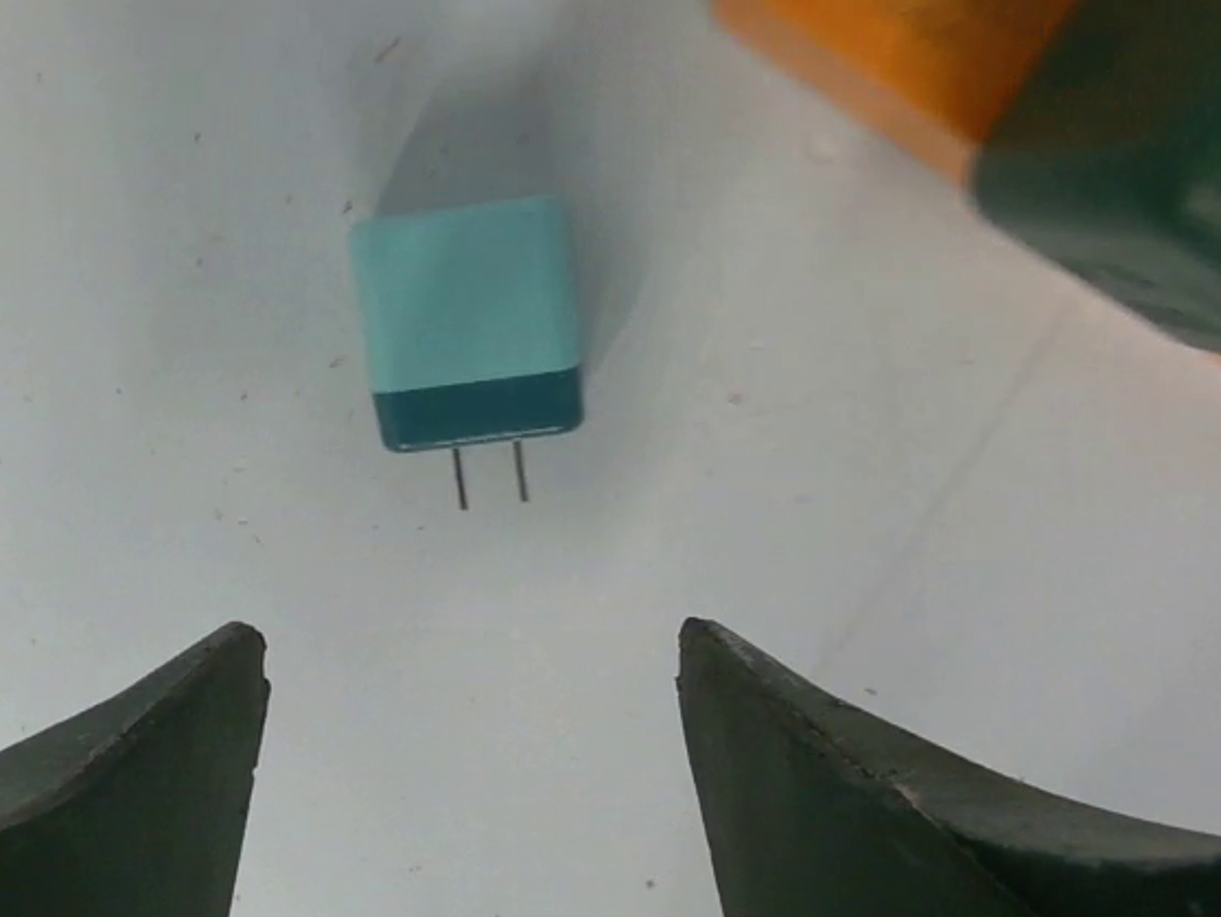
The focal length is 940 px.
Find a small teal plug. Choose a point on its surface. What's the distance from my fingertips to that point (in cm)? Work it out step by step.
Where the fingertips would meet: at (470, 638), depth ≈ 14.9 cm
Small teal plug: at (462, 268), depth ≈ 17.4 cm
Forward = object depth - fingertip depth = 17.4 - 14.9 = 2.5 cm
Right of the fingertips ≈ -0.2 cm
Down from the fingertips ≈ -6.6 cm
Straight-line distance = √(forward² + right² + down²) = √(2.5² + (-0.2)² + (-6.6)²) = 7.1 cm
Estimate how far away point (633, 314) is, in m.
0.202
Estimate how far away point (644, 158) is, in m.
0.191
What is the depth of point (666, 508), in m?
0.217
